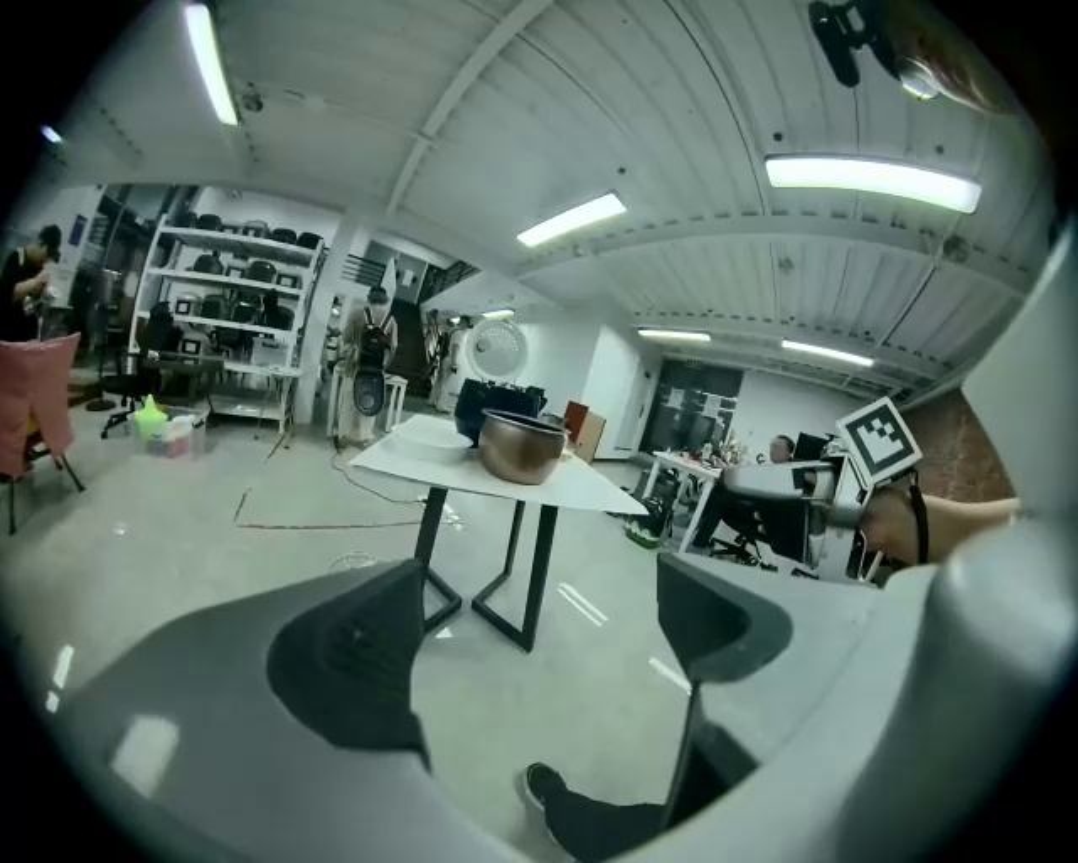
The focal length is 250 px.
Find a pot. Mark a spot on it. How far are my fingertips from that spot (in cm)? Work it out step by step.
Where the fingertips would meet: at (558, 552), depth: about 11.0 cm
Pot: at (522, 447), depth: about 55.0 cm
Forward = object depth - fingertip depth = 55.0 - 11.0 = 44.0 cm
Right of the fingertips: about -4.8 cm
Down from the fingertips: about -2.6 cm
Straight-line distance = sqrt(forward^2 + right^2 + down^2) = sqrt(44.0^2 + (-4.8)^2 + (-2.6)^2) = 44.3 cm
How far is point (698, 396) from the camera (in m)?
4.881
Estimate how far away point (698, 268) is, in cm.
229.5
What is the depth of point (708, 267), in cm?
218.9
